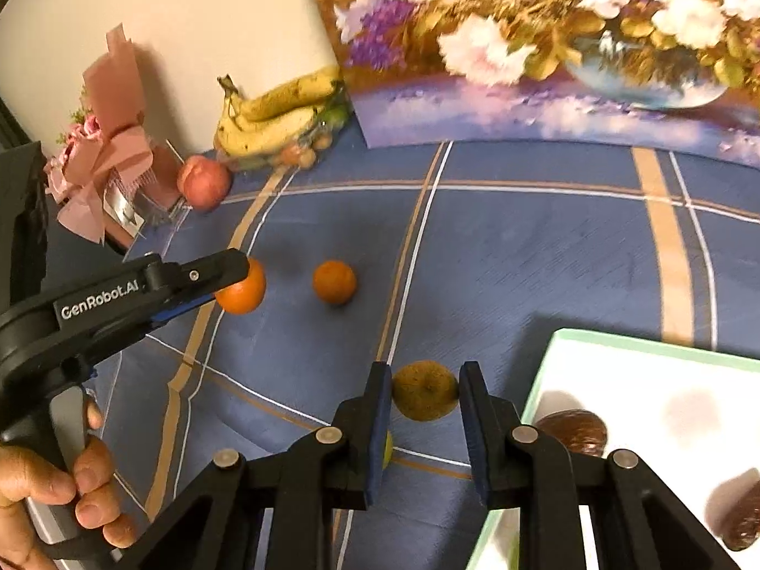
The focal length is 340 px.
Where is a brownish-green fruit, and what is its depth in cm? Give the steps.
Position in the image: (425, 390)
Edge pixels: (425, 359), (425, 422)
Size in the image = 422 − 359 = 63 px
True size ≈ 2.3 cm
Distance = focal length × true size / size in the image = 340 × 2.3 / 63 = 12.4 cm
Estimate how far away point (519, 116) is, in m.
0.288
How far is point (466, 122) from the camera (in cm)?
31.2
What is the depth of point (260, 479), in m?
0.063
